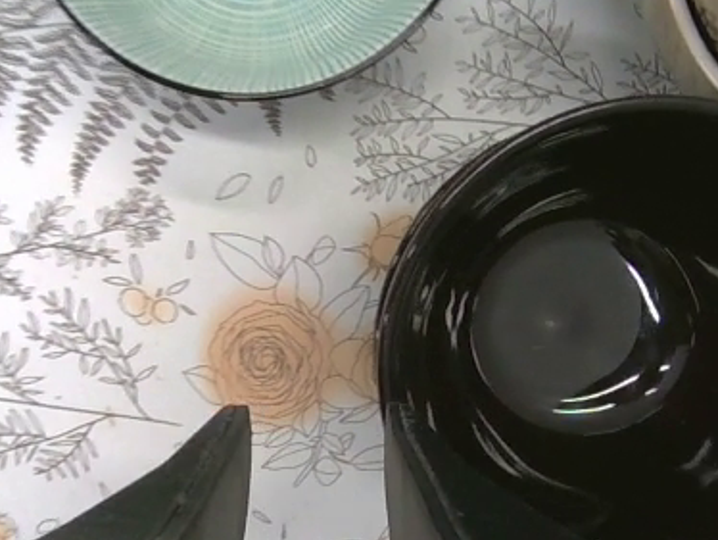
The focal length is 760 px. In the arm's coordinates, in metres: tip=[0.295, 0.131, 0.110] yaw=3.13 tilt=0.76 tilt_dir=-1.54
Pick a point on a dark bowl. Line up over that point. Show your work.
Dark bowl: pixel (649, 327)
Spot straight below the gripper: (333, 350)
Error right in the image: about 0.087 m
Error up in the image: about 0.012 m
Image right, in the arm's axes = (cos(yaw), sin(yaw)) = (cos(3.13), sin(3.13)) = (-1.000, 0.012)
Image up, in the arm's axes = (-sin(yaw), cos(yaw)) = (-0.012, -1.000)
Move = error right * image right + error up * image up = 0.087 * (-1.000, 0.012) + 0.012 * (-0.012, -1.000) = (-0.087, -0.011) m
New position = tip + move = (0.295, 0.131) + (-0.087, -0.011) = (0.208, 0.120) m
Length of the move = sqrt((-0.087)^2 + (-0.011)^2) = 0.088 m
Lined up before the move (within 0.02 m)? 0.088 >= 0.02, so no
